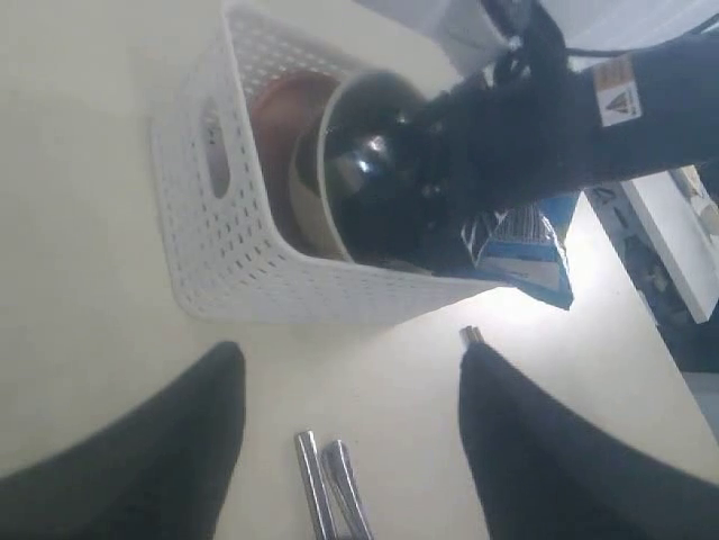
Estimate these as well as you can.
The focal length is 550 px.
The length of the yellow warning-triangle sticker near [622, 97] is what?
2.6 cm.
